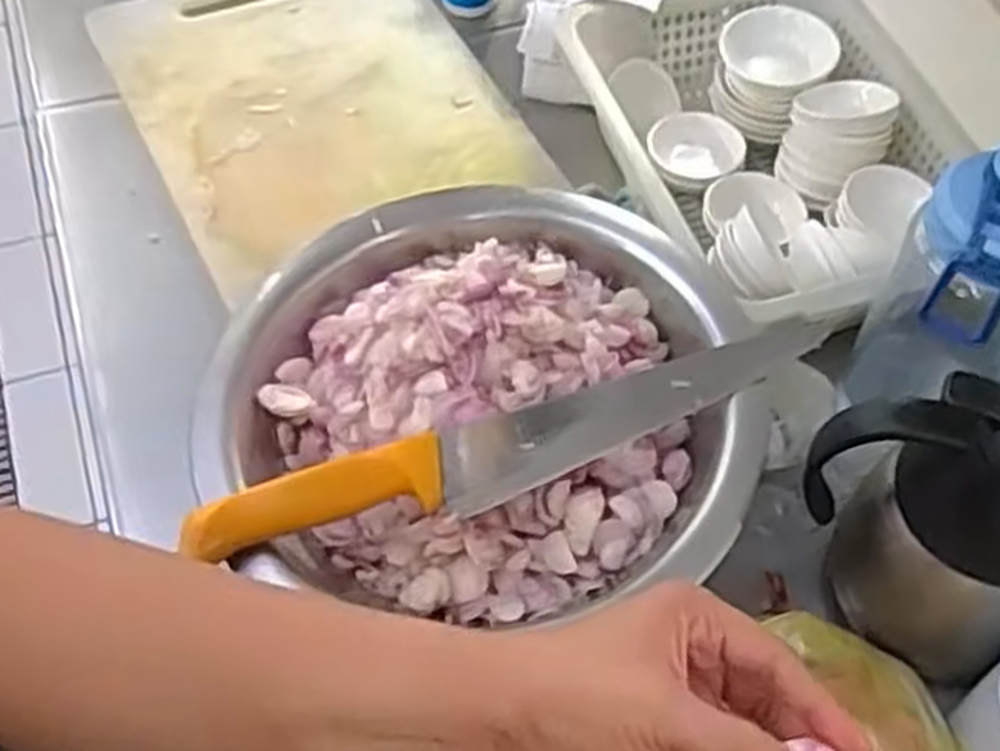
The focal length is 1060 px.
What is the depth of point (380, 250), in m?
0.58
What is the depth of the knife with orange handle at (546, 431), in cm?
57.9
